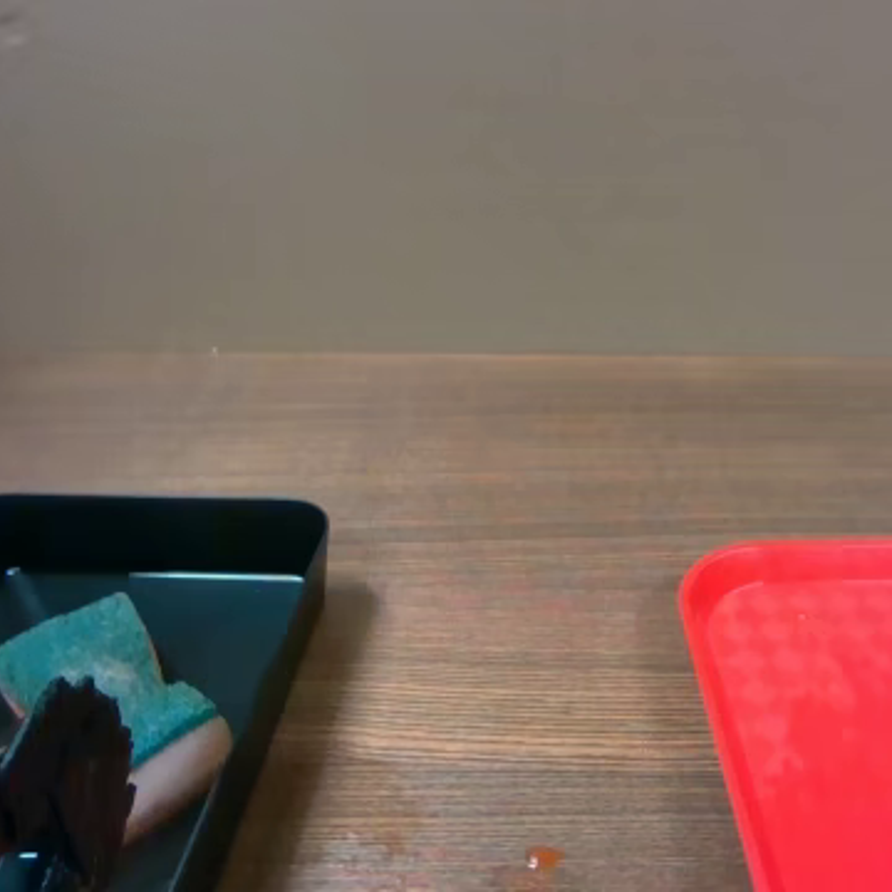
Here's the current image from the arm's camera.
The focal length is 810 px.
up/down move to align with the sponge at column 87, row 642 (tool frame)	12.6 centimetres down
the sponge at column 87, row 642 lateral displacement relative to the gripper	16.5 centimetres to the left
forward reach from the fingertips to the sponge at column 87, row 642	16.7 centimetres
